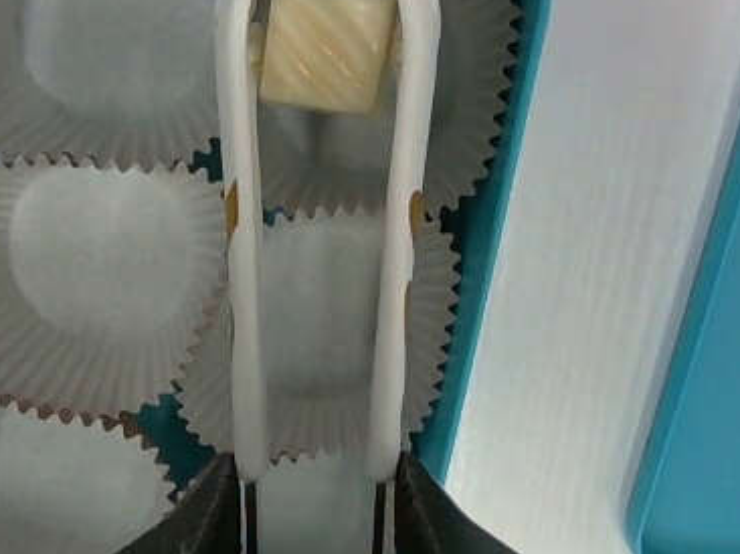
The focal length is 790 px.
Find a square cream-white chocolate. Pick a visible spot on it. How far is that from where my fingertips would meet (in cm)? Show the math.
Where the fingertips would meet: at (317, 474), depth ≈ 14.9 cm
Square cream-white chocolate: at (328, 37), depth ≈ 13.8 cm
Ahead = object depth − fingertip depth = 13.8 − 14.9 = -1.1 cm
Right of the fingertips ≈ 0.2 cm
Down from the fingertips ≈ -7.8 cm
Total distance = √(ahead² + right² + down²) = √((-1.1)² + 0.2² + (-7.8)²) = 7.9 cm
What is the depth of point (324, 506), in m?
0.216
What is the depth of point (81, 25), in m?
0.171
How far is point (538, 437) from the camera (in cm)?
23.9
